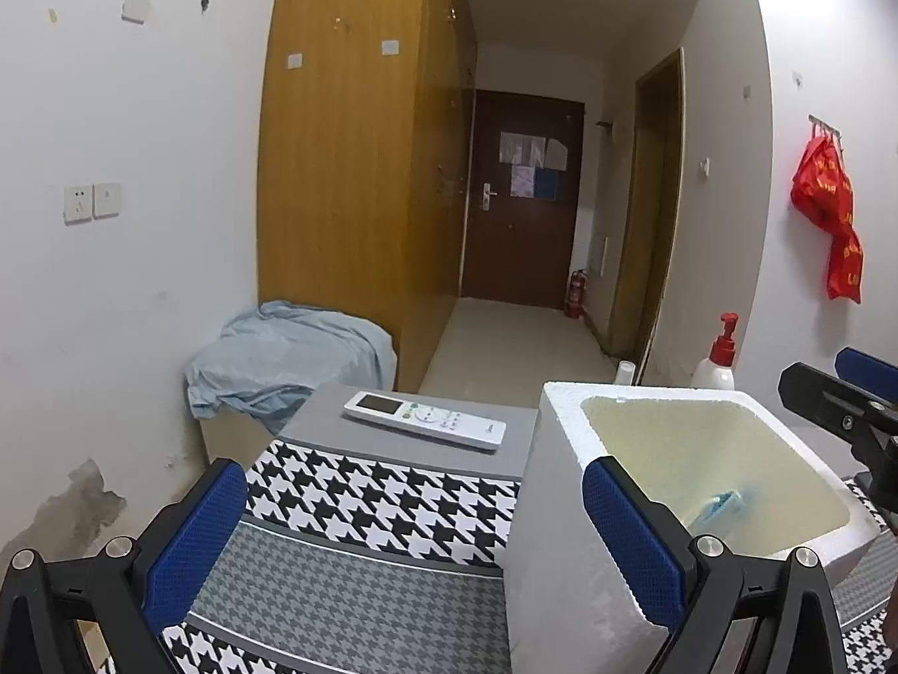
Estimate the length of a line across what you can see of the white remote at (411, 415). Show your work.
Physical size ≈ 18.9 cm
Edges: (348, 401), (502, 437)
Size in the image = √((502 - 348)² + (437 - 401)²) = 158 px
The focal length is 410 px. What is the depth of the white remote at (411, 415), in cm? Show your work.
Distance from the camera = focal length × physical size / size in the image = 410 × 18.9 / 158 = 49.0 cm
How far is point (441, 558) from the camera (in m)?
0.291
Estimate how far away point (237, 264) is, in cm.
132.9
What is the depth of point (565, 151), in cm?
324.4
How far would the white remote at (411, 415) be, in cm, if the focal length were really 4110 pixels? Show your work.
Distance from the camera = focal length × physical size / size in the image = 4110 × 18.9 / 158 = 491.6 cm
